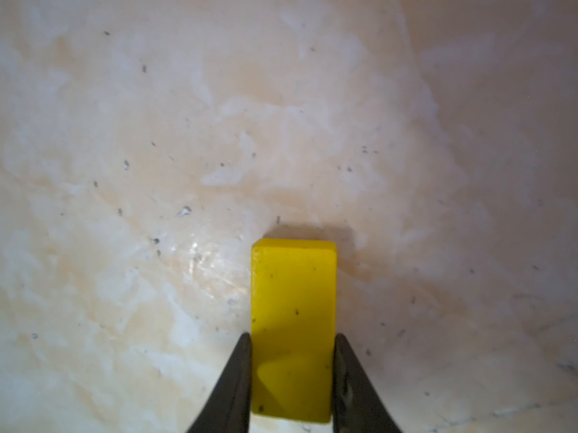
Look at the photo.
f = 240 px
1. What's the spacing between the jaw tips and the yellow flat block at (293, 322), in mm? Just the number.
15
